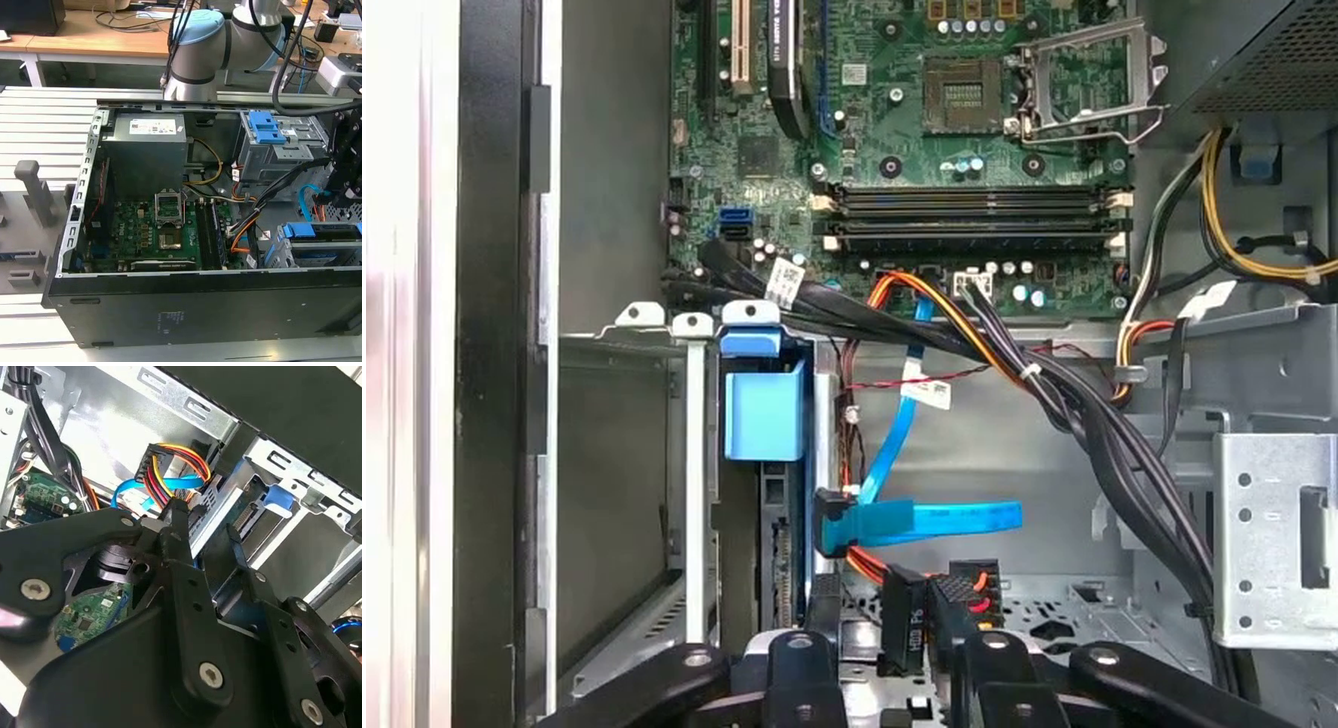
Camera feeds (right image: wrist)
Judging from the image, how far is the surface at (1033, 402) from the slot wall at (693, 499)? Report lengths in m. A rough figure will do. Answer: approx 0.21 m
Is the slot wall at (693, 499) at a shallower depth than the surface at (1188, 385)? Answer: yes
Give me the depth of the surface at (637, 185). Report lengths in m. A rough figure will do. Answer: Its depth is about 0.28 m.
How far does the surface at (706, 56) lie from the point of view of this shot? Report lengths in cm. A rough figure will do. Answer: Roughly 32 cm from the viewpoint.
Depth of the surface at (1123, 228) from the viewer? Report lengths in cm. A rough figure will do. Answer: It's roughly 29 cm from the lens.
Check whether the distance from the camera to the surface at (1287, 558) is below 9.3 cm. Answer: no
